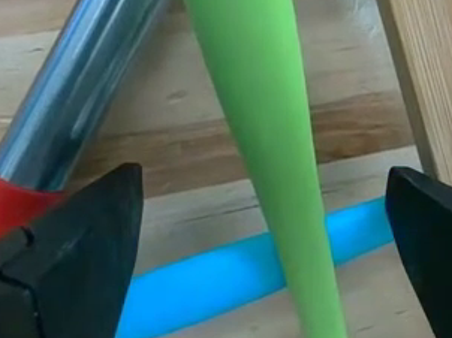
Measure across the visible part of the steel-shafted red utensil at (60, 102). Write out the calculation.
Physical size ≈ 1.6 cm
Edge pixels: (31, 84), (99, 126)
Size in the image = sqrt((99 - 31)^2 + (126 - 84)^2) = 80 px
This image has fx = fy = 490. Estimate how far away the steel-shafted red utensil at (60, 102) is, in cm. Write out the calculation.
Depth = focal length * physical size / size in the image = 490 * 1.6 / 80 = 9.8 cm
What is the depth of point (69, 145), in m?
0.100
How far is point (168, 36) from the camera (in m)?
0.111
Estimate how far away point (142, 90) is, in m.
0.113
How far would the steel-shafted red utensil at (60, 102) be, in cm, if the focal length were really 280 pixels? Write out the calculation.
Depth = focal length * physical size / size in the image = 280 * 1.6 / 80 = 5.6 cm
